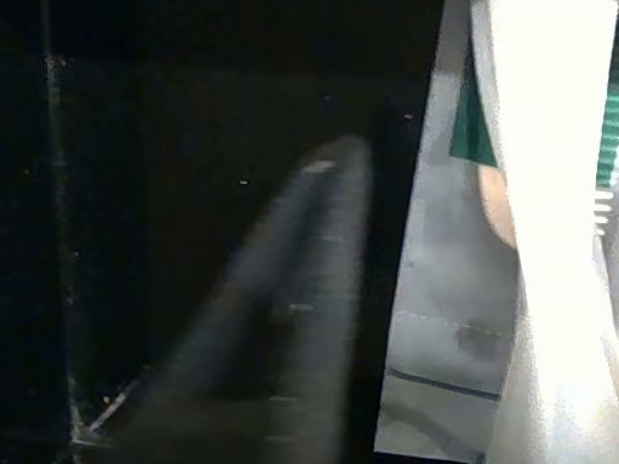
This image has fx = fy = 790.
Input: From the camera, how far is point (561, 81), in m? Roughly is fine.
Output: 0.11
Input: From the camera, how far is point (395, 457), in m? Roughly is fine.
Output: 0.16
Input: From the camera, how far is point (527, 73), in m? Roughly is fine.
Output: 0.11
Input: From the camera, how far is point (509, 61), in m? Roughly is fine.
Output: 0.11
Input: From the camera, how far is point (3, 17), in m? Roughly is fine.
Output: 0.14
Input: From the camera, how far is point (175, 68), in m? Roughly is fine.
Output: 0.15
